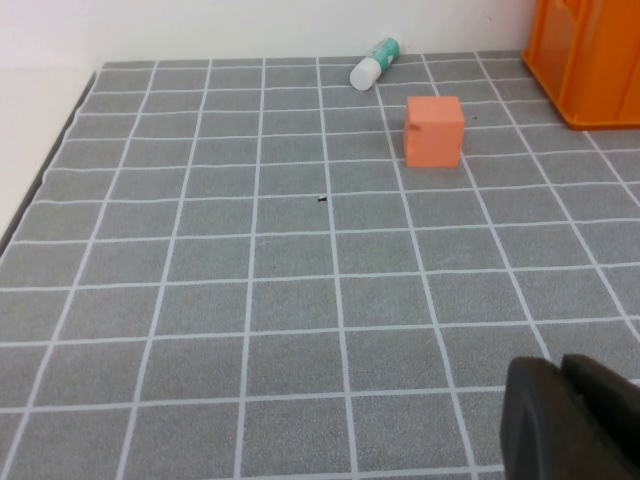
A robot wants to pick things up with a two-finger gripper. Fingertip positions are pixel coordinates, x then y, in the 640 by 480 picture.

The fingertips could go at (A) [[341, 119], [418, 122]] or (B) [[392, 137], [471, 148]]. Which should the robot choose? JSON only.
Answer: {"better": "B", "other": "slips"}

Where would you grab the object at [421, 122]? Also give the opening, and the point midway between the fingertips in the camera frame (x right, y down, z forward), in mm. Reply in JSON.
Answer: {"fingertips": [[388, 143], [471, 145]], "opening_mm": 60, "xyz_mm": [83, -75, 440]}

